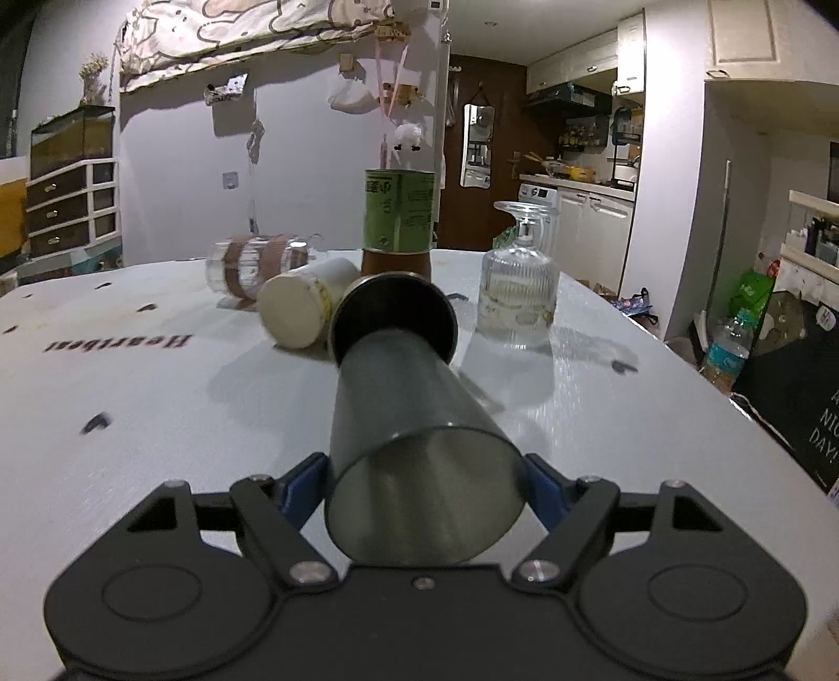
What's the actual width across the green can @ (400, 197)? -> 65 mm.
Where along the depth axis is the green can @ (400, 197), counting from the camera? -> 342 mm.
